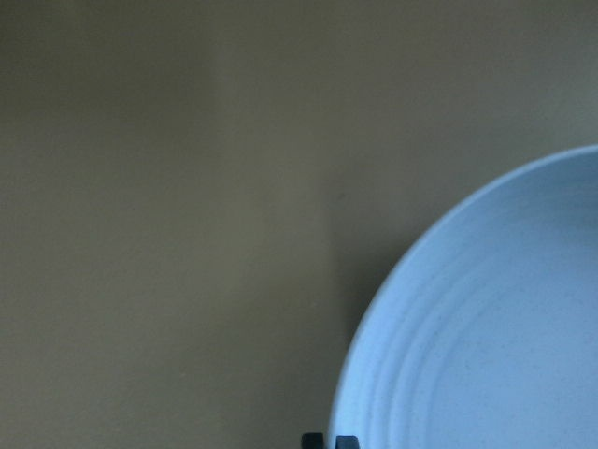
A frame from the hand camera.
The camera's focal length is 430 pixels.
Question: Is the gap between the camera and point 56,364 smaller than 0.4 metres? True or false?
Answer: true

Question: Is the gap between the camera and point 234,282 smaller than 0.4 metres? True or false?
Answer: true

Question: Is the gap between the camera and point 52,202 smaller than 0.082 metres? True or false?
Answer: false

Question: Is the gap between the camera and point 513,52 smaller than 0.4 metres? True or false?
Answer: true

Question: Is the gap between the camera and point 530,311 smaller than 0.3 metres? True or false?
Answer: true

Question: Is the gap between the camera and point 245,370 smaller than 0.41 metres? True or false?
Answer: true

